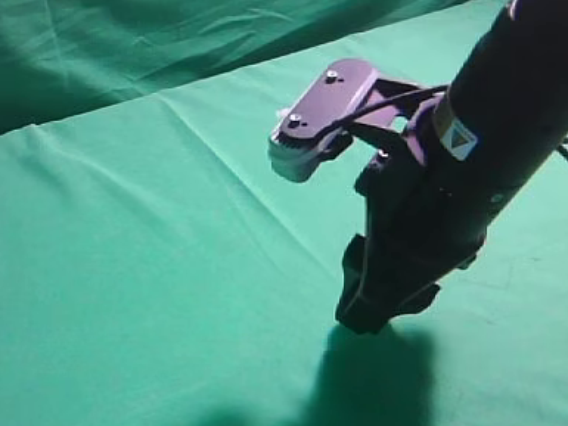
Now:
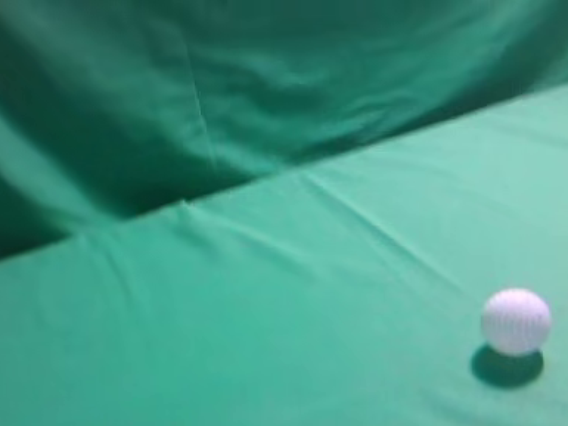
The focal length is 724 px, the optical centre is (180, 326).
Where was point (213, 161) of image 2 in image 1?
[65, 77]
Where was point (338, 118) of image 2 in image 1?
[200, 35]
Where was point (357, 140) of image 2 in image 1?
[218, 60]
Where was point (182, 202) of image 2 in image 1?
[31, 125]
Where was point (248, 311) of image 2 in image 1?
[107, 274]
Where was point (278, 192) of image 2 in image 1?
[136, 120]
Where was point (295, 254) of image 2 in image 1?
[155, 204]
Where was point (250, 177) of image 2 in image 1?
[105, 98]
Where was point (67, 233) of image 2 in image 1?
out of view
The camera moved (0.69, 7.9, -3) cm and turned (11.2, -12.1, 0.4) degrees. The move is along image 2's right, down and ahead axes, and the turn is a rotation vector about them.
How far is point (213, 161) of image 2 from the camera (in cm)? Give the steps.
In image 1: (65, 77)
Lens distortion: small
With the camera's turn undone = (65, 77) rotated by (-11.2, 12.1, -0.4) degrees = (220, 230)
Parallax in y = 230 - 161 = 69 px
Pixels from centre = 230 - 326 = -96 px
Depth = (focal length * move down - pixels from centre * move ahead) / parallax = (724 * 7.9 - (-96) * (-3)) / 69 = (5719.6 - 288) / 69 = 5431.6 / 69 = 78.7 cm
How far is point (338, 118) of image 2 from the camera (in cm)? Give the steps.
In image 1: (200, 35)
Lens distortion: small
With the camera's turn undone = (200, 35) rotated by (-11.2, 12.1, -0.4) degrees = (350, 183)
Parallax in y = 183 - 118 = 65 px
Pixels from centre = 183 - 326 = -143 px
Depth = (focal length * move down - pixels from centre * move ahead) / parallax = (724 * 7.9 - (-143) * (-3)) / 65 = (5719.6 - 429) / 65 = 5290.6 / 65 = 81.4 cm
